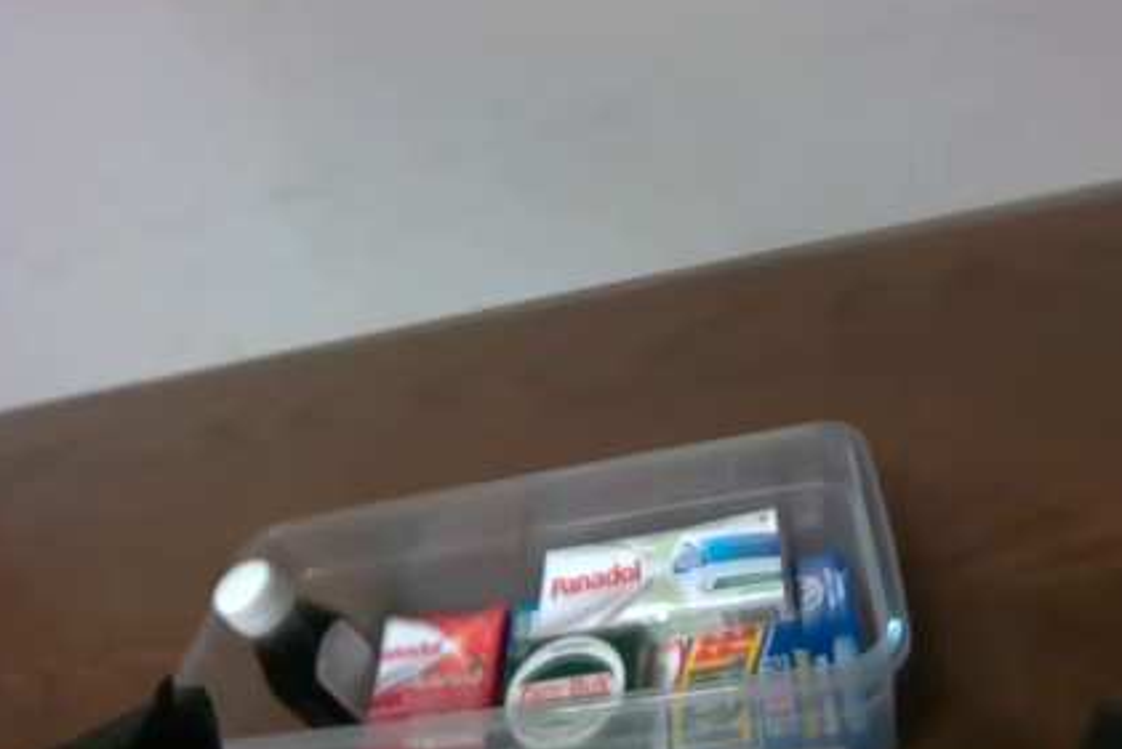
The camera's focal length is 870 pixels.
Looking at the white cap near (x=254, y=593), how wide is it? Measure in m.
0.033 m.
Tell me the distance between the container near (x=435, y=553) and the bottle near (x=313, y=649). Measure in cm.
7.6 cm.
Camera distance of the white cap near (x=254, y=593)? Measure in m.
0.395 m.
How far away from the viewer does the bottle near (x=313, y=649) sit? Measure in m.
0.420 m.
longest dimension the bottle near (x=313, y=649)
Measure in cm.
9.7 cm.
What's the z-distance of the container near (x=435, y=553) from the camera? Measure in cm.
45.8 cm.
